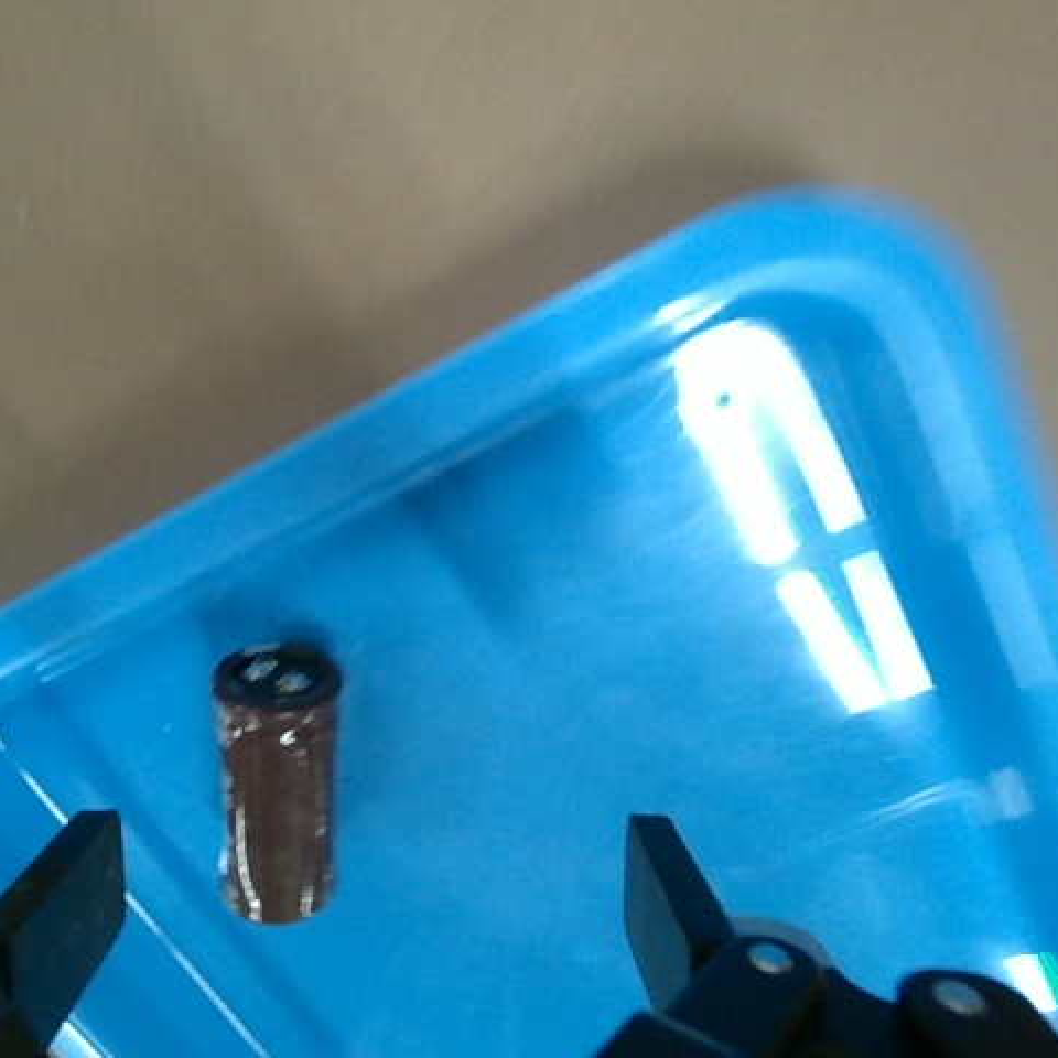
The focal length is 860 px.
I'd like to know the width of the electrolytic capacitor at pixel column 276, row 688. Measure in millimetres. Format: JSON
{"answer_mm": 25}
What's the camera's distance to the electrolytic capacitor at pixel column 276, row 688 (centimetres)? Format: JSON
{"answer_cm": 18.7}
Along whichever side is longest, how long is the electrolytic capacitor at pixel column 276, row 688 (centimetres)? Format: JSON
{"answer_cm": 6.7}
